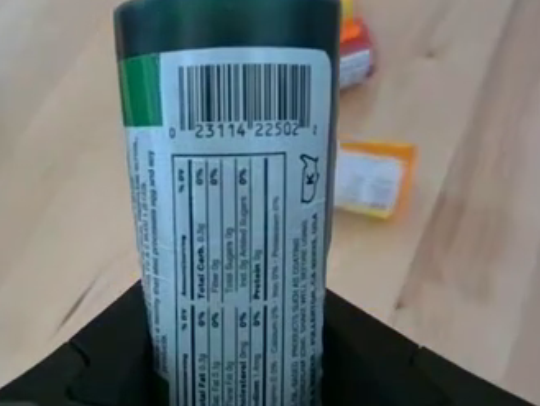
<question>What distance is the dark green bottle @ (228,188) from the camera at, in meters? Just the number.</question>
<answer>0.074</answer>
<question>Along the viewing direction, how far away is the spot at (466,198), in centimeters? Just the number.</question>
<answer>27.2</answer>
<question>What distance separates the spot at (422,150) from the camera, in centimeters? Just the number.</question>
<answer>28.6</answer>
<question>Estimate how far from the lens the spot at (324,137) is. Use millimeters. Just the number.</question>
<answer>80</answer>
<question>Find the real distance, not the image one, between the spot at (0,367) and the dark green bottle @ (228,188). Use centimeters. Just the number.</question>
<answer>22.7</answer>
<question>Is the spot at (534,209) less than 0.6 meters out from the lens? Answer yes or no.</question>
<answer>yes</answer>
